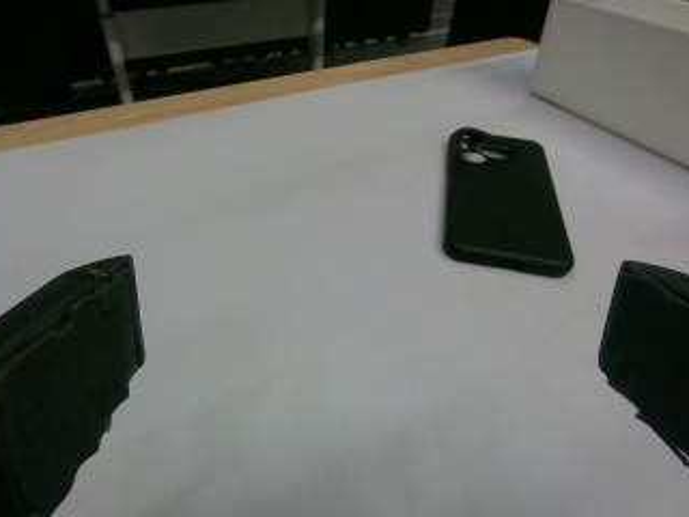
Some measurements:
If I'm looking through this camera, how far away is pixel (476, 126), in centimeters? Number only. 43.5
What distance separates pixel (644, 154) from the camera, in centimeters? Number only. 41.2
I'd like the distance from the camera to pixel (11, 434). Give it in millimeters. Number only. 55
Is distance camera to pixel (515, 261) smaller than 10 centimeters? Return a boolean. False
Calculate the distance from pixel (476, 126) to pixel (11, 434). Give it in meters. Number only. 0.437
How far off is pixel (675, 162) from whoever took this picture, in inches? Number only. 15.9
